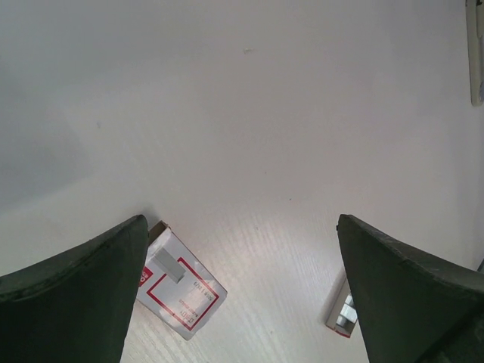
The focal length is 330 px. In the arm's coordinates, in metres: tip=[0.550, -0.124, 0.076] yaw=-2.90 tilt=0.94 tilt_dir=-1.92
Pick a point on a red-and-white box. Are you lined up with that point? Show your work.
Red-and-white box: at (184, 300)
Going straight down, the gripper lands at: (181, 201)
Offset right in the picture ≈ -0.006 m
Offset up in the picture ≈ -0.058 m
Picture right, in the arm's axes = (cos(yaw), sin(yaw)) = (cos(-2.90), sin(-2.90)) = (-0.971, -0.239)
Picture up, in the arm's axes = (-sin(yaw), cos(yaw)) = (0.239, -0.971)
Move = offset right × picture right + offset up × picture up = -0.006 × (-0.971, -0.239) + (-0.058) × (0.239, -0.971) = (-0.008, 0.058) m
Target = tip + move = (0.550, -0.124) + (-0.008, 0.058) = (0.542, -0.066) m
Length of the move = √((-0.008)² + 0.058²) = 0.059 m
Lined up (within 0.02 m)? 0.059 ≥ 0.02, so no
